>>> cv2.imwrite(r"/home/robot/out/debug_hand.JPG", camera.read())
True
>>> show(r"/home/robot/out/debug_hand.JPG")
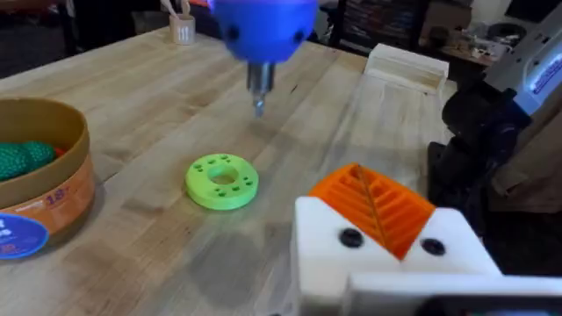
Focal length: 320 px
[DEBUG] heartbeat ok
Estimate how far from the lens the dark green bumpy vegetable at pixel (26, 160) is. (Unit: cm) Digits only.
26.4

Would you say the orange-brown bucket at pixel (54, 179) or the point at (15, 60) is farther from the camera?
point at (15, 60)

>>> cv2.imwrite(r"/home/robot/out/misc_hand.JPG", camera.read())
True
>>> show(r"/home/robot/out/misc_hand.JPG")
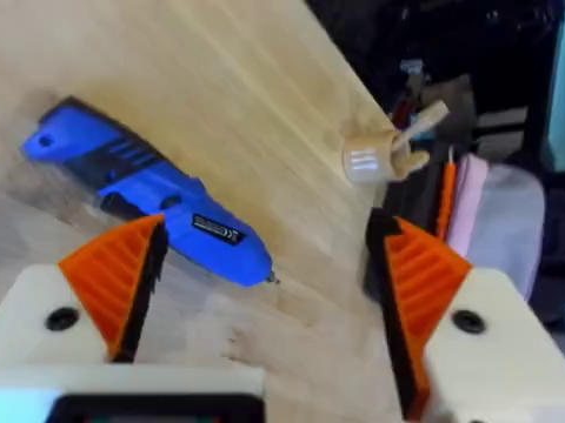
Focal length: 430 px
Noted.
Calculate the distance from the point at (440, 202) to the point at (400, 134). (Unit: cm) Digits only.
11.1

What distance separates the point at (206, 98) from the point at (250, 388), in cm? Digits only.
29.8

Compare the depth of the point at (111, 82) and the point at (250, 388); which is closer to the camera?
point at (250, 388)

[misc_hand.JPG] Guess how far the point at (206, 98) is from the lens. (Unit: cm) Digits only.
35.4

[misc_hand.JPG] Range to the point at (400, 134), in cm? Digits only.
48.7

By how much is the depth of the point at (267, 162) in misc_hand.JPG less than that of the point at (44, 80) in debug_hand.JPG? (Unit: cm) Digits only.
14.5

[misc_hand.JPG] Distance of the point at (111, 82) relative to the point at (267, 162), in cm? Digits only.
16.3

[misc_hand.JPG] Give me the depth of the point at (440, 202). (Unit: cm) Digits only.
54.1

